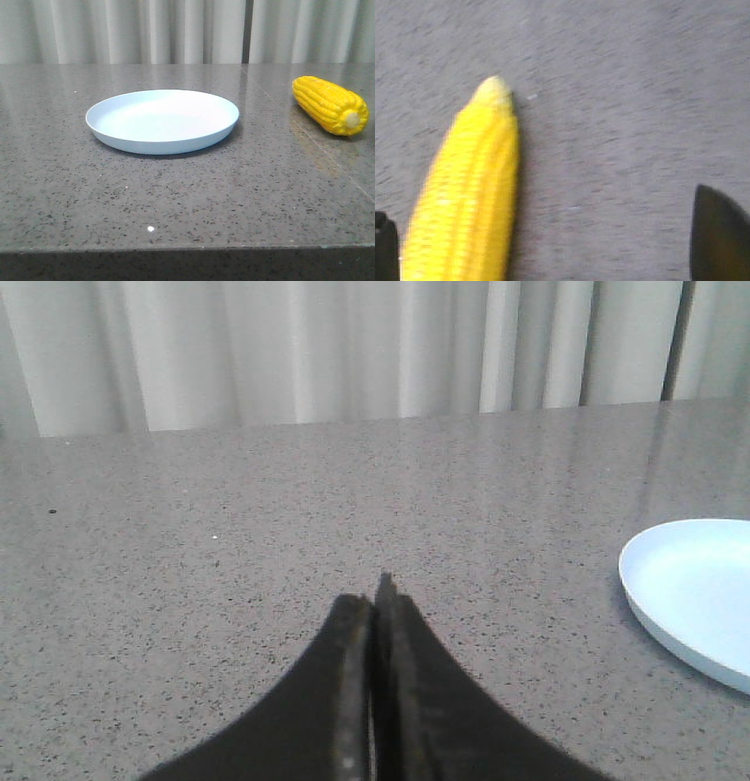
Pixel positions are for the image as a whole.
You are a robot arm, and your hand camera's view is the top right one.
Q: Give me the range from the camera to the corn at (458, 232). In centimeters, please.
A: Roughly 24.9 centimeters from the viewpoint.
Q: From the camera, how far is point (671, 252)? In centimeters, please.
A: Approximately 29.1 centimeters.
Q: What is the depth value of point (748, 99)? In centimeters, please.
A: Roughly 34.8 centimeters from the viewpoint.
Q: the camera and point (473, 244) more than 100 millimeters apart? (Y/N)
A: Y.
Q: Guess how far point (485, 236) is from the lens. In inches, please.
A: Around 10.0 inches.
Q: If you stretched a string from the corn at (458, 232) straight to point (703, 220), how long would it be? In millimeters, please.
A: Roughly 160 millimeters.
